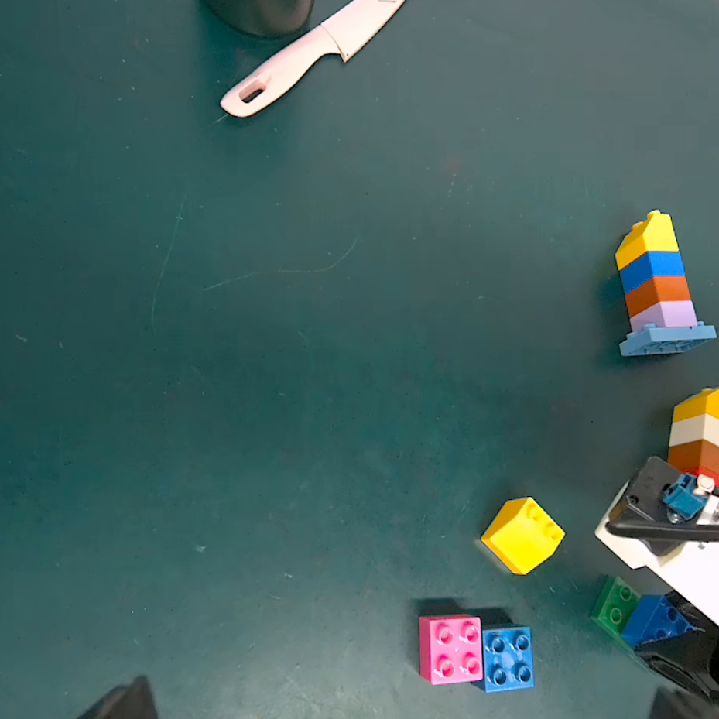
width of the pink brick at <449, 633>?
0.036 meters
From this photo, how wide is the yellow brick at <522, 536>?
0.038 meters
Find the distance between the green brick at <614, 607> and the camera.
0.336 meters
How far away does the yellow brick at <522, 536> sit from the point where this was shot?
0.311 meters
